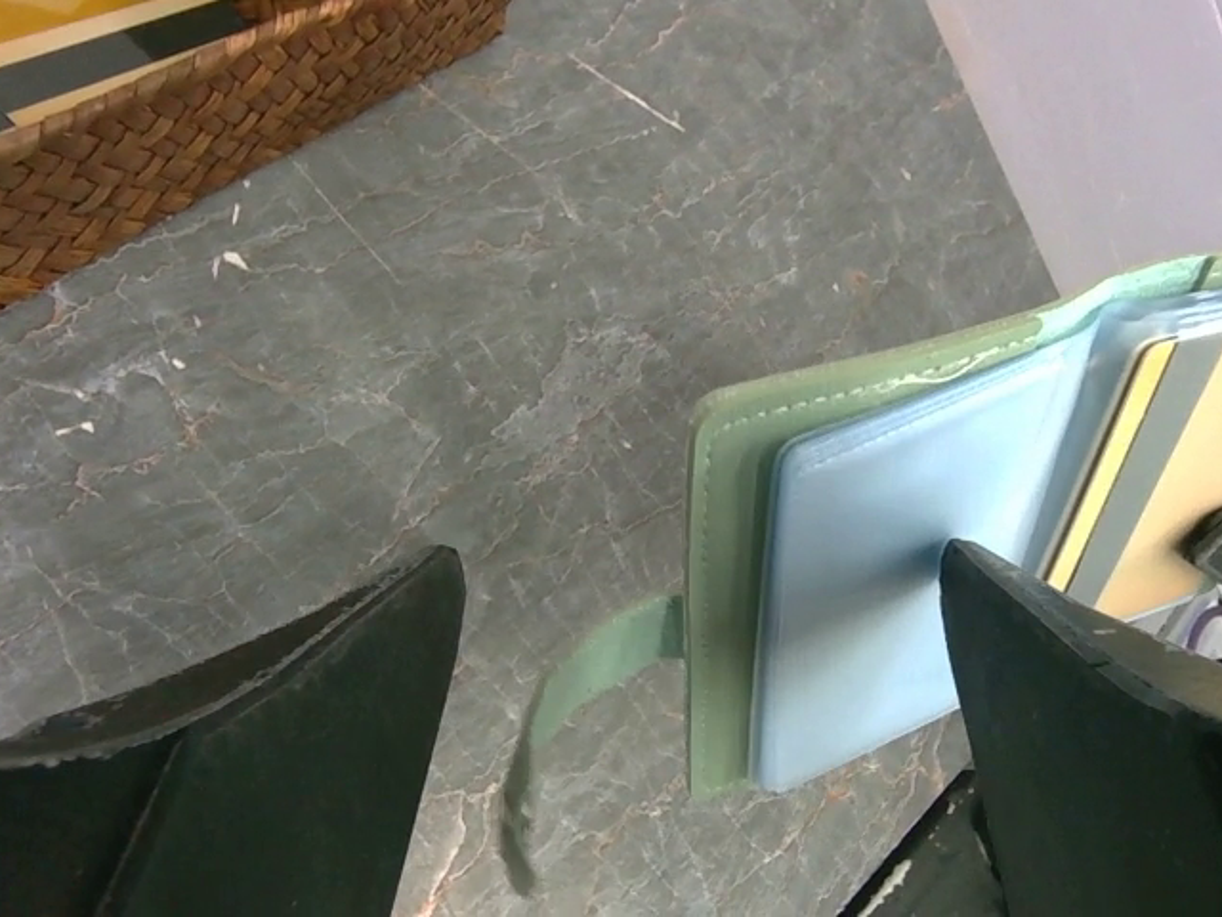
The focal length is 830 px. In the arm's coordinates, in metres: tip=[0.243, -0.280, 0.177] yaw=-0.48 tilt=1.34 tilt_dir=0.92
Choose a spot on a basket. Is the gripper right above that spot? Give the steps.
Basket: pixel (14, 205)
Going straight down, the gripper lands at: (699, 563)
Offset right in the picture ≈ -0.125 m
Offset up in the picture ≈ 0.093 m
Picture right, in the arm's axes = (cos(yaw), sin(yaw)) = (cos(-0.48), sin(-0.48)) = (0.887, -0.462)
Picture up, in the arm's axes = (-sin(yaw), cos(yaw)) = (0.462, 0.887)
Move = offset right × picture right + offset up × picture up = -0.125 × (0.887, -0.462) + 0.093 × (0.462, 0.887) = (-0.068, 0.140) m
Goal = tip + move = (0.243, -0.280) + (-0.068, 0.140) = (0.175, -0.140) m
Distance to move = √((-0.068)² + 0.140²) = 0.156 m
Lined up (within 0.02 m)? 0.156 ≥ 0.02, so no
